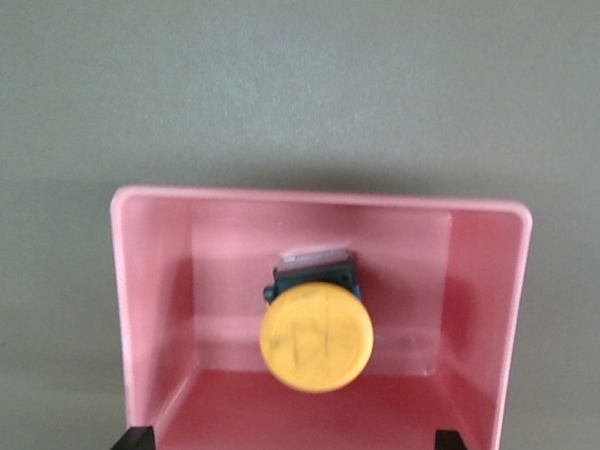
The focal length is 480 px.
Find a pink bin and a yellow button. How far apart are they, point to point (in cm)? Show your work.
Pink bin: at (198, 251), depth: about 22.9 cm
Yellow button: at (315, 334), depth: about 15.8 cm
Gap across the image: about 6.6 cm
Depth gap = 22.9 - 15.8 = 7.1 cm
Total distance = sqrt(gap across the image^2 + depth gap^2) = sqrt(6.6^2 + 7.1^2) = 9.7 cm
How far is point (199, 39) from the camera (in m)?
0.21
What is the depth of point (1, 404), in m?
0.25
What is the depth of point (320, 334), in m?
0.16
